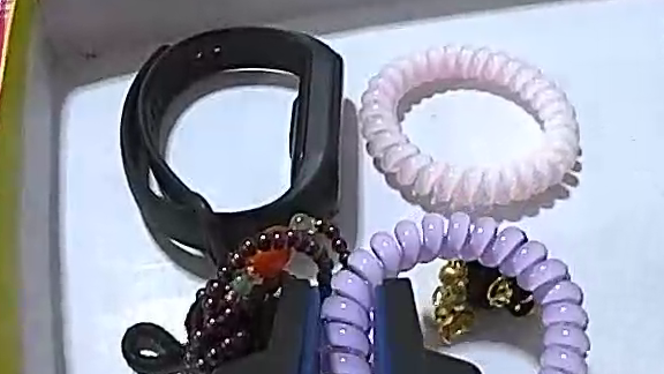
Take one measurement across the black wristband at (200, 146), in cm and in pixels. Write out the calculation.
True size ~ 5.1 cm
Edges: (121, 146), (338, 146)
Apparent size = 338 - 121 = 217 px
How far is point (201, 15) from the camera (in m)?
0.20
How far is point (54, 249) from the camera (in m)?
0.16
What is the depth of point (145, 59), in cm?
19.6
